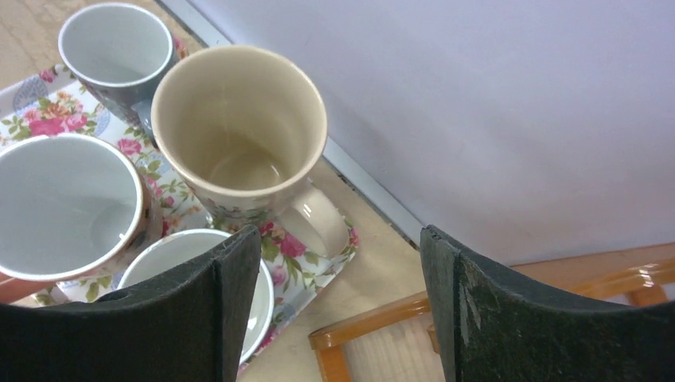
Q1. Suppose the image is mirrored top-to-bottom; is the cream printed cup at pixel <80, 211> then positioned higher in it than the cream mug at pixel <239, 122>?
A1. yes

Q2. Would shifting the cream printed cup at pixel <80, 211> a little to the right in the picture bring it closer to the cream mug at pixel <239, 122> there?
A2. yes

Q3. Seen by the camera, which item is not farther left, the cream mug at pixel <239, 122> or the cream printed cup at pixel <80, 211>?
A3. the cream mug

